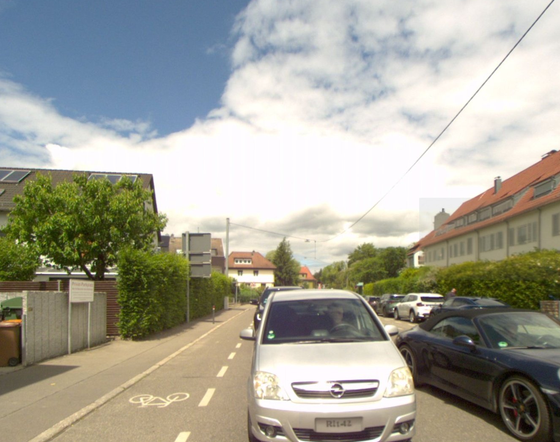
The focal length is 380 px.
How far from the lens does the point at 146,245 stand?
14479 millimetres

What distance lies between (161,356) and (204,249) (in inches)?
398

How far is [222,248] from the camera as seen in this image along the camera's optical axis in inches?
2317

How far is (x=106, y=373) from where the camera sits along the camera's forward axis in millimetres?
7746

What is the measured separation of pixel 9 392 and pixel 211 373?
3654mm

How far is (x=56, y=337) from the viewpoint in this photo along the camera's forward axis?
351 inches

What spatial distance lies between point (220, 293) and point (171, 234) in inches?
1364

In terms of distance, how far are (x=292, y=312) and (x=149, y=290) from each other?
939 centimetres

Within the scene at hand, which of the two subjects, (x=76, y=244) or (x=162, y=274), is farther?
(x=162, y=274)

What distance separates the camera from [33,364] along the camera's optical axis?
7973 millimetres

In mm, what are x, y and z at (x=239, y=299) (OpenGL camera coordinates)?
(-5367, -9943, -47923)

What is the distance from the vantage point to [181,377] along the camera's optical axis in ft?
24.4

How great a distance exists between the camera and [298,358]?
3.85 m

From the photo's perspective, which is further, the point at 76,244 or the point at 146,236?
the point at 146,236

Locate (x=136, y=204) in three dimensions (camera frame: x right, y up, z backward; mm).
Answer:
(-5133, 555, -13854)

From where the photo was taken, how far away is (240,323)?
20.4 metres

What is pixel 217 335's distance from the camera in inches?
592

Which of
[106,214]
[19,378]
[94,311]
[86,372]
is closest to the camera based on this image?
[19,378]

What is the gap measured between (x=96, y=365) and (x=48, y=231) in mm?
5465

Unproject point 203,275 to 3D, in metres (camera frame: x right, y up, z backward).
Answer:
(-4.01, -2.77, -19.48)

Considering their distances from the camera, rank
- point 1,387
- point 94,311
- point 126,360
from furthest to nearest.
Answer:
point 94,311
point 126,360
point 1,387

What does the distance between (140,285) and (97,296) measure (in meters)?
1.39

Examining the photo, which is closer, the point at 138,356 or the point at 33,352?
the point at 33,352
